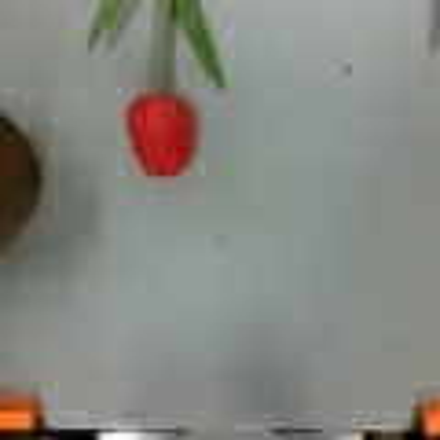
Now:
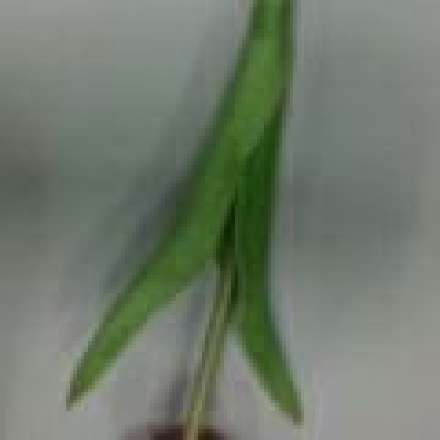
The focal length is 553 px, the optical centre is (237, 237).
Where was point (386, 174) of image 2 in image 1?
out of view
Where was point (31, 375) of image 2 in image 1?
[69, 60]
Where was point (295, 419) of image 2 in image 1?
[220, 85]
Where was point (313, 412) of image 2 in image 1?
[232, 81]
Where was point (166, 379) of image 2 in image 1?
[145, 60]
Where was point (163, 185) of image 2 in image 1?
out of view
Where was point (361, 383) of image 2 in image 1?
[257, 58]
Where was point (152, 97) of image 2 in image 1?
out of view
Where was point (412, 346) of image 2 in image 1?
[283, 29]
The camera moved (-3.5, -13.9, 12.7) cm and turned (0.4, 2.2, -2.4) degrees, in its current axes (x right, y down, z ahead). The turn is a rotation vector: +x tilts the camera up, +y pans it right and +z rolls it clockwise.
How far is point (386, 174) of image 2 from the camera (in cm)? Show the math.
In image 1: out of view, so can't triangulate
Estimated depth ≈ 14.7 cm
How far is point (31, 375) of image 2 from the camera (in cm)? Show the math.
In image 1: (69, 60)
Lens distortion: small
Corrected for the turn = (69, 60) rotated by (-0.4, -2.2, 2.4) degrees = (54, 55)
Shift in y = 55 − 375 = -320 px
Pixels from centre = 55 − 237 = -182 px
Depth = (focal length × move down − pixels from centre × move ahead) / shift = (553 × (-13.9) − (-182) × 12.7) / (-320) = (-7686.7 − (-2311.4)) / (-320) = -5375.3 / (-320) = 16.8 cm
